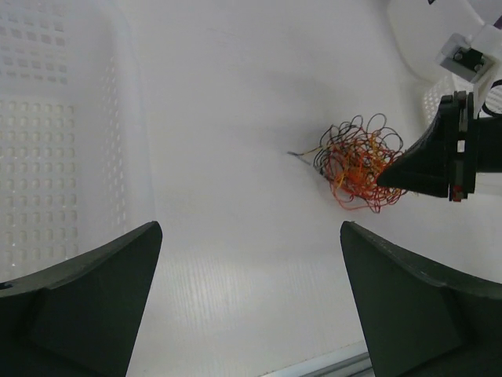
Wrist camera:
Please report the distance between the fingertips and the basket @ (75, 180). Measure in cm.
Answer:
22.3
